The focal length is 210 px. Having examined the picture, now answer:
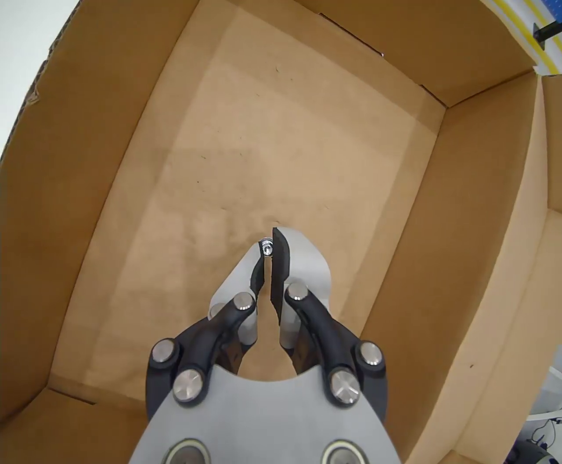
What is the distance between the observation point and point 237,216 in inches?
5.52

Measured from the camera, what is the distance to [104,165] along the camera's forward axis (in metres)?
0.111

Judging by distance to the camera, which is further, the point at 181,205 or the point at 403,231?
the point at 403,231

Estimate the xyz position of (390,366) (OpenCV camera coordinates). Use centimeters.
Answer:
(8.0, 8.7, 13.6)

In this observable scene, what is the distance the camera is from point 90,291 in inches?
4.95

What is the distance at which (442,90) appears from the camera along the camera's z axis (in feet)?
0.487

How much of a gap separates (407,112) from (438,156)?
4.3 centimetres

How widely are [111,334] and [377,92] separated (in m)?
0.250

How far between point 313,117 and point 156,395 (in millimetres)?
166

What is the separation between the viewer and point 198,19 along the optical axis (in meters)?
0.124

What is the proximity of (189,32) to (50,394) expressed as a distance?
24.4cm

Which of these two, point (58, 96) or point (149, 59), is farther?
point (149, 59)

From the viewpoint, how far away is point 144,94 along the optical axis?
118mm

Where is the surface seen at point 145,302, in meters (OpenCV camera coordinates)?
(-0.078, 0.043, 0.133)

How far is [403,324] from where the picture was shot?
139 mm

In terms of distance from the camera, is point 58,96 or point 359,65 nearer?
point 58,96

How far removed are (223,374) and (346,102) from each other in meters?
0.177

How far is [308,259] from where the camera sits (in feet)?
0.321

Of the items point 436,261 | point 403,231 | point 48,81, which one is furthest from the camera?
point 403,231

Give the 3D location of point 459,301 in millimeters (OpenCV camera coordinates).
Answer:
(107, 38, 113)

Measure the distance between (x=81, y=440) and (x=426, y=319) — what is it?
211 mm

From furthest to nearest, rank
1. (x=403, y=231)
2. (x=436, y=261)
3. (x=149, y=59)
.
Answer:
(x=403, y=231) → (x=436, y=261) → (x=149, y=59)

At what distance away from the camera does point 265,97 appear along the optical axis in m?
0.137
